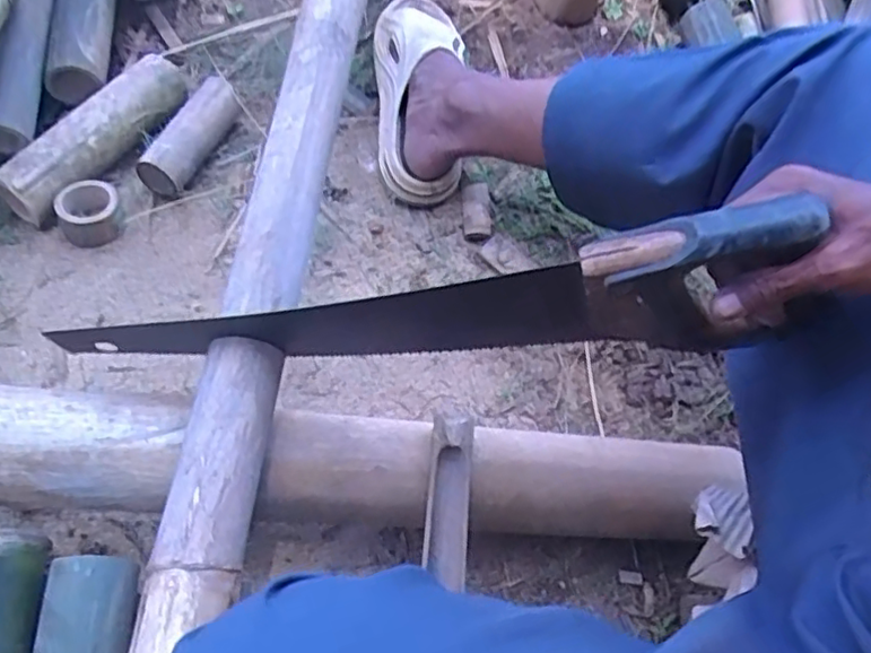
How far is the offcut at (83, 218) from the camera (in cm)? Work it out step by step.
Edge pixels: (54, 210), (121, 210)
Actual span ≈ 7.3 cm
Span in the image = 121 - 54 = 67 px
Focal length ≈ 700 px
Distance = focal length * actual span / span in the image = 700 * 7.3 / 67 = 76.3 cm
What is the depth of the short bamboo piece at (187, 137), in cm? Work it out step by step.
Edge pixels: (231, 85), (148, 189)
Actual span ≈ 15.1 cm
Span in the image = sqrt((231 - 148)^2 + (189 - 85)^2) = 133 px
Distance = focal length * actual span / span in the image = 700 * 15.1 / 133 = 79.5 cm
